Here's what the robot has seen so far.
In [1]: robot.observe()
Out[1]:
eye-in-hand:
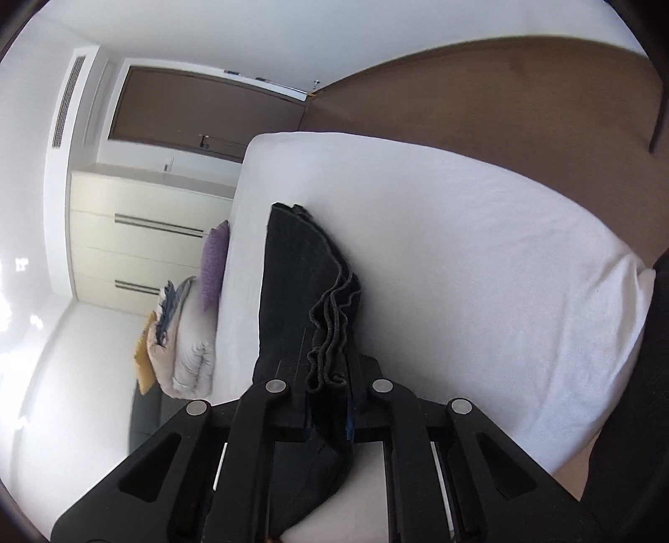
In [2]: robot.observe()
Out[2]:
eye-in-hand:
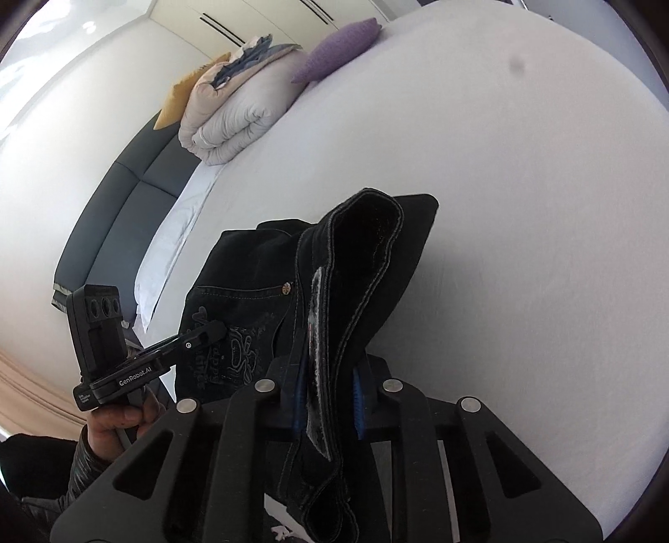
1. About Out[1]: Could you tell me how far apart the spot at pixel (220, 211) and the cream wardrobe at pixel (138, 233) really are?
About 1.02 meters.
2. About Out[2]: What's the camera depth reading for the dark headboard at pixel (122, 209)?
About 1.41 meters.
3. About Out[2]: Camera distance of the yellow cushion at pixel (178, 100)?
About 1.01 meters.
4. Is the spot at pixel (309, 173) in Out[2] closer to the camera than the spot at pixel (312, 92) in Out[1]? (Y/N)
Y.
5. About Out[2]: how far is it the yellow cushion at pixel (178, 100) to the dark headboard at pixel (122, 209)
About 0.95 meters.
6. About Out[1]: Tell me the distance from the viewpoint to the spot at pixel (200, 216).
About 2.49 meters.
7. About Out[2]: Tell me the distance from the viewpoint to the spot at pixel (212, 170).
About 1.48 meters.
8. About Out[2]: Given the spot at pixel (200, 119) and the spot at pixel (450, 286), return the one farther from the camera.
The spot at pixel (200, 119).
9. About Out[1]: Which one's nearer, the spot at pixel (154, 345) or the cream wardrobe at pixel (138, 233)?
The spot at pixel (154, 345).
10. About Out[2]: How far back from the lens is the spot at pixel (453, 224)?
About 0.19 meters.
